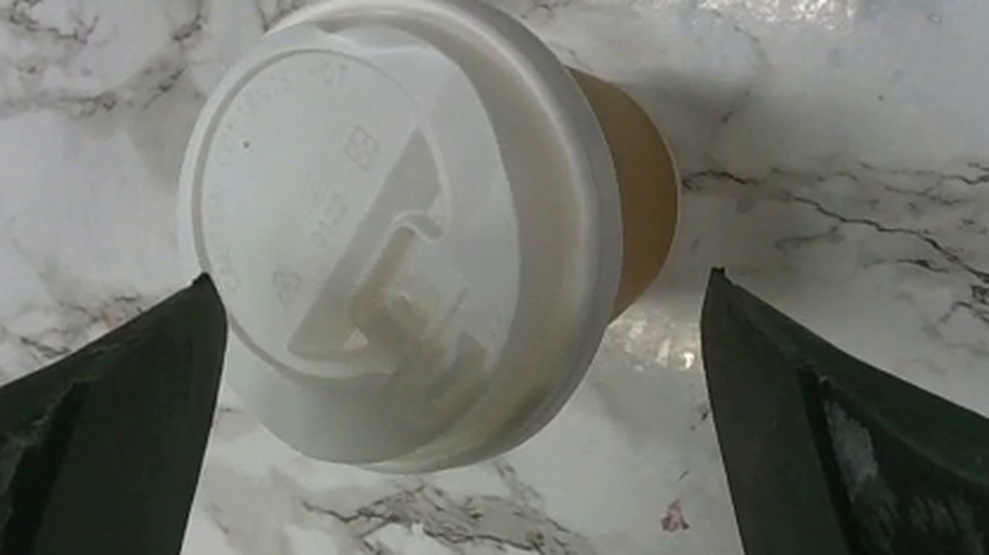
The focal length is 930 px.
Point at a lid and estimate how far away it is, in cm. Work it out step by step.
Location: (404, 216)
Endpoints: (334, 0), (479, 457)
Span in pixels = √((479 - 334)² + (457 - 0)²) = 479 px
Real span ≈ 8.3 cm
Depth = focal length · real span / span in pixels = 930 · 8.3 / 479 = 16.1 cm
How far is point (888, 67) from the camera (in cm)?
21.0
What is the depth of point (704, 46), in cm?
23.0
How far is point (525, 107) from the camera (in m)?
0.146
